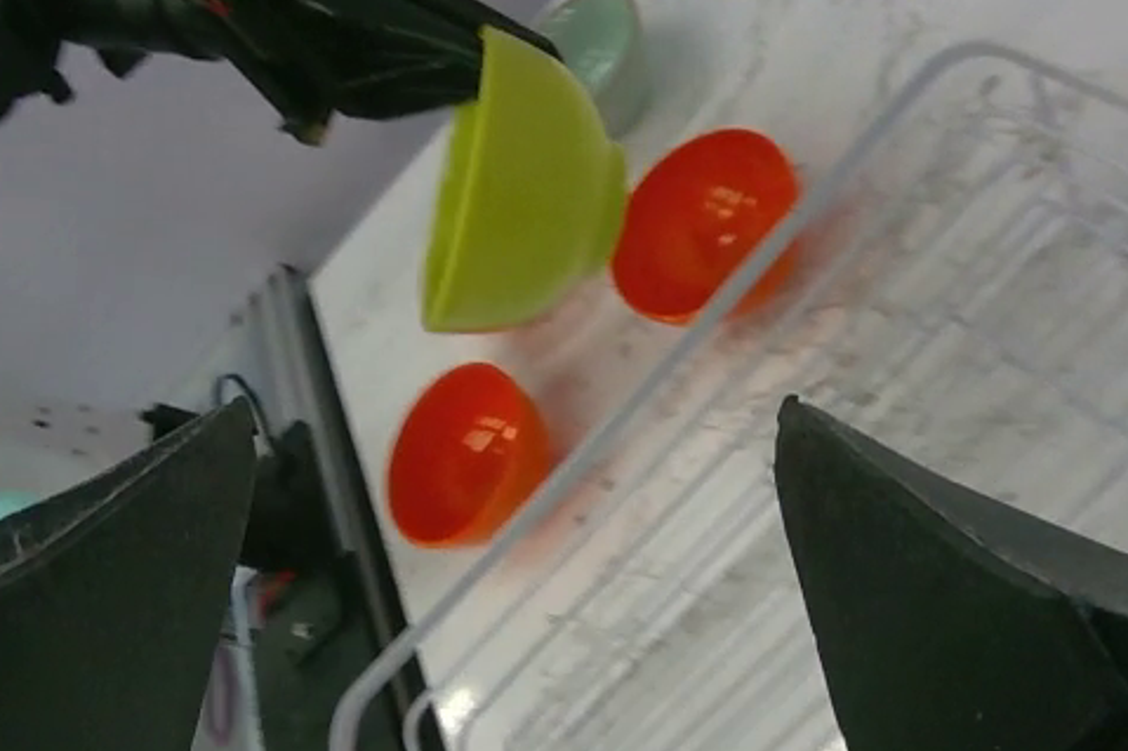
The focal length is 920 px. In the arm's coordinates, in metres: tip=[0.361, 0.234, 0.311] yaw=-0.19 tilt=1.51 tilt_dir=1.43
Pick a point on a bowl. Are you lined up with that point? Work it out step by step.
Bowl: pixel (726, 187)
Where the gripper would land if lowered straight down: (1036, 717)
Error right in the image: about -0.067 m
Error up in the image: about 0.277 m
Image right, in the arm's axes = (cos(yaw), sin(yaw)) = (cos(-0.19), sin(-0.19)) = (0.982, -0.189)
Image up, in the arm's axes = (-sin(yaw), cos(yaw)) = (0.189, 0.982)
Move = error right * image right + error up * image up = -0.067 * (0.982, -0.189) + 0.277 * (0.189, 0.982) = (-0.013, 0.285) m
Goal = tip + move = (0.361, 0.234) + (-0.013, 0.285) = (0.348, 0.519) m
Distance to move = sqrt((-0.013)^2 + 0.285^2) = 0.285 m
Lined up (within 0.02 m)? 0.285 >= 0.02, so no
